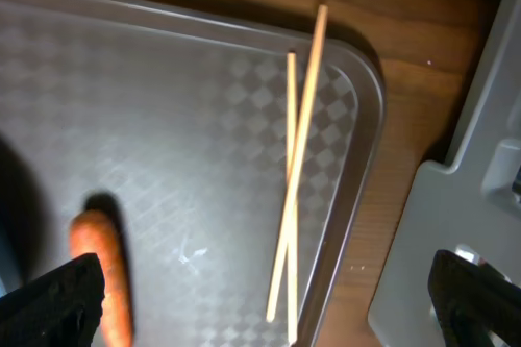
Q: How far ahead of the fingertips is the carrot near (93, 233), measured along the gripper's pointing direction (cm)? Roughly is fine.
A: 10 cm
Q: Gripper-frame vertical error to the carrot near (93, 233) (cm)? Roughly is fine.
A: 6 cm down
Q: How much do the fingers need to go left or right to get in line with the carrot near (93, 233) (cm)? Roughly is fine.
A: 11 cm left
